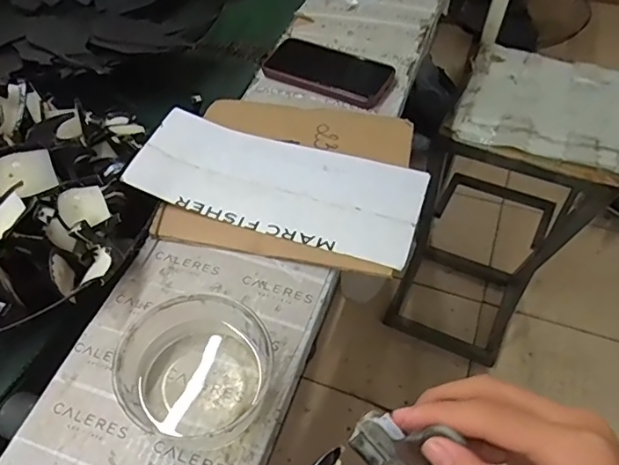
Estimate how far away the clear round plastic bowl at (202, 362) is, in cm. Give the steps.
Edges: (112, 370), (273, 370)
Actual size parallel to the image plane ≈ 12.9 cm
Size in the image = 273 − 112 = 161 px
Focal length ≈ 500 px
Depth = focal length × actual size ÷ size in the image = 500 × 12.9 ÷ 161 = 40.1 cm
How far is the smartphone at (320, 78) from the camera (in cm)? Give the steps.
Edges: (270, 55), (389, 91)
Actual size parallel to the image plane ≈ 15.9 cm
Size in the image = √((389 − 270)² + (91 − 55)²) = 124 px
Depth = focal length × actual size ÷ size in the image = 500 × 15.9 ÷ 124 = 64.1 cm
